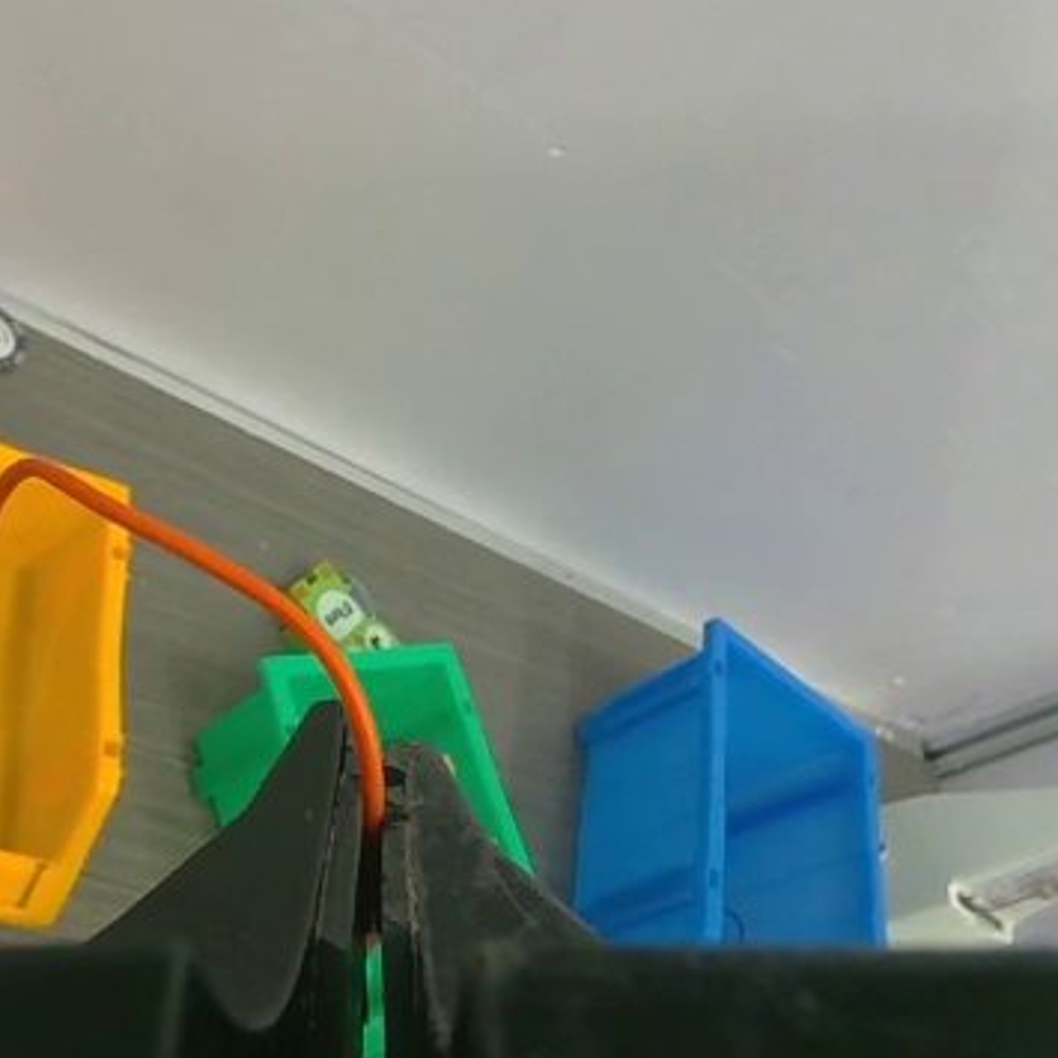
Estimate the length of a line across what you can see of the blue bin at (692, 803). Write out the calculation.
Physical span ~ 18.1 cm
Edge pixels: (585, 782), (874, 782)
Span in the image = 874 - 585 = 289 px
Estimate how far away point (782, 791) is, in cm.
82.6
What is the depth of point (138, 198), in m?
0.631
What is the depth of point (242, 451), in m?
0.728
